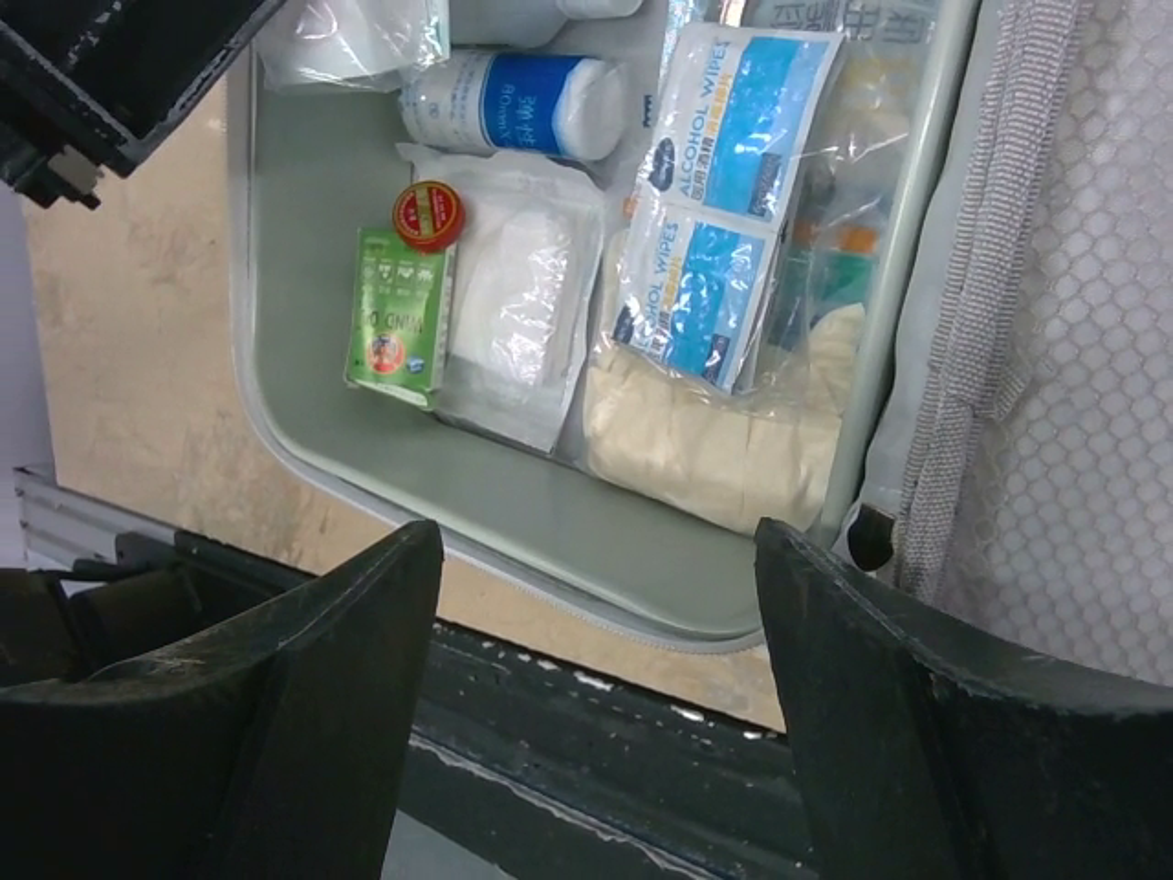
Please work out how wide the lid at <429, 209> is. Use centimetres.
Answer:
2.5 cm or so.
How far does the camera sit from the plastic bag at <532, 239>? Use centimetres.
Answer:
Close to 24.8 cm.
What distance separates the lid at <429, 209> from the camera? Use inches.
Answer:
10.1 in or so.
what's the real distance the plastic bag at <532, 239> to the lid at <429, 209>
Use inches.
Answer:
Around 1.6 in.
